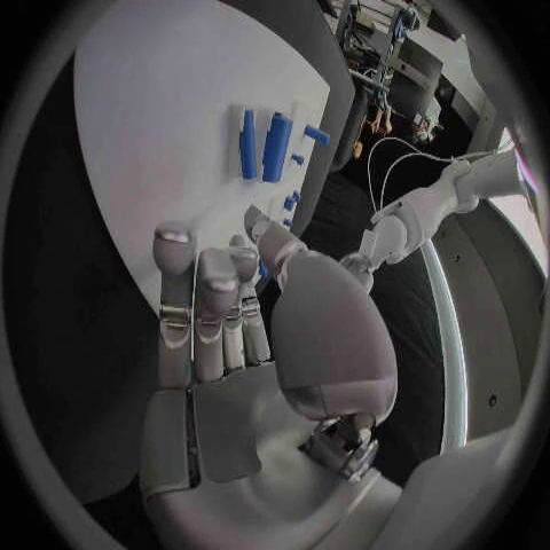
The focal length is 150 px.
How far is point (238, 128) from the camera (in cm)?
12.0
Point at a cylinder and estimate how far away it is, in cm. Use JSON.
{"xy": [276, 146], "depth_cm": 14.0}
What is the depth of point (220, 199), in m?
0.152
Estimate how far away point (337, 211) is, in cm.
172.7
